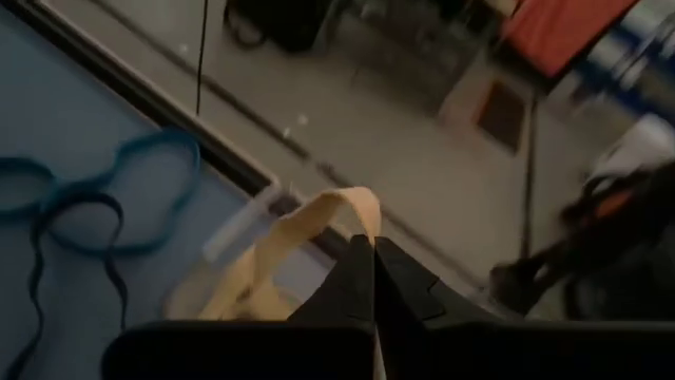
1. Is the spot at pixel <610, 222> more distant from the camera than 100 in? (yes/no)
no
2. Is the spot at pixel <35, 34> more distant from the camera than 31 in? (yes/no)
no
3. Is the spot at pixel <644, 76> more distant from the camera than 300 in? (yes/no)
no
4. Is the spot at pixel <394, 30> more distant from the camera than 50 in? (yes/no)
yes
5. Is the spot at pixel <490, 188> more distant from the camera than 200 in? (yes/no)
no
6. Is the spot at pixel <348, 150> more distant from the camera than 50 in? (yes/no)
yes
